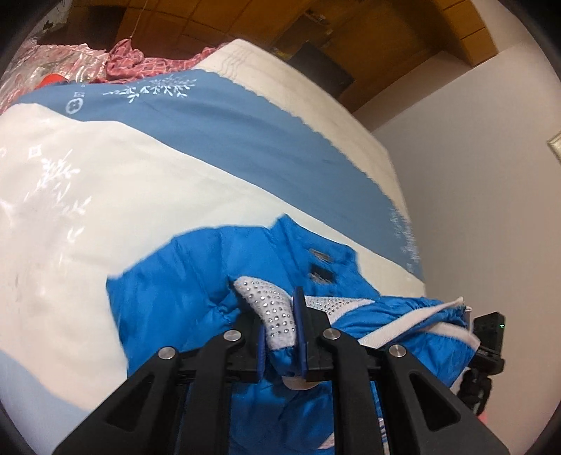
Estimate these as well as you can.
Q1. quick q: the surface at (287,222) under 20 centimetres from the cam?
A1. no

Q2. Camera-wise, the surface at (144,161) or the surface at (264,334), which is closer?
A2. The surface at (264,334) is the nearer one.

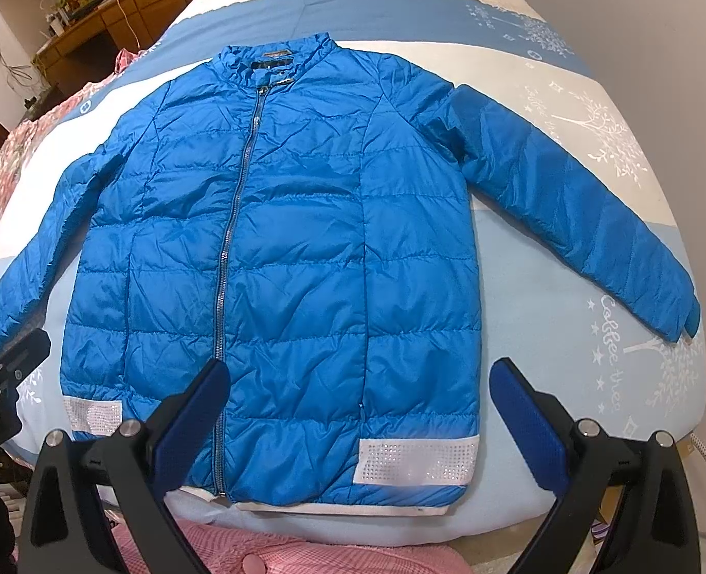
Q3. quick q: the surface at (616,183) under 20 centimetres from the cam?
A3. no

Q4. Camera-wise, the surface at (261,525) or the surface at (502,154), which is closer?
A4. The surface at (261,525) is the nearer one.

